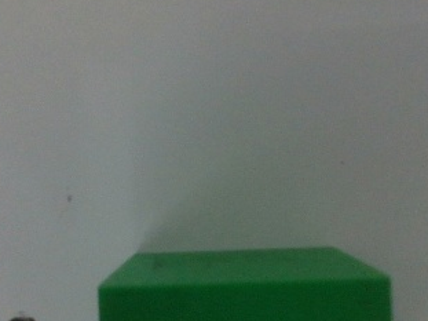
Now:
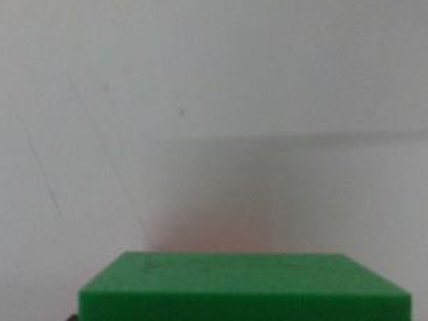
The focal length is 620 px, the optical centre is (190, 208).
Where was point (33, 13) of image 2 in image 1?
out of view
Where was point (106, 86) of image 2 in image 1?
out of view
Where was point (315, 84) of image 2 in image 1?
out of view
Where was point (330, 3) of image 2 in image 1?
out of view
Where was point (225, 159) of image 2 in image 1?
out of view
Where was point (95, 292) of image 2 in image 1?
on the gripper
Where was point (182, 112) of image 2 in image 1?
out of view
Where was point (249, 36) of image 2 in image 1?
out of view
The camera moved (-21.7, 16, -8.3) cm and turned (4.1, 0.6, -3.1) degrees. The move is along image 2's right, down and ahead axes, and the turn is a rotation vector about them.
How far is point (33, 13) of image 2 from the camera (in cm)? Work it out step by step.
In image 1: out of view, so can't triangulate
Estimated depth ~ 23.1 cm
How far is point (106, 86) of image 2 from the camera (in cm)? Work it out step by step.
In image 1: out of view, so can't triangulate
Estimated depth ~ 22.9 cm
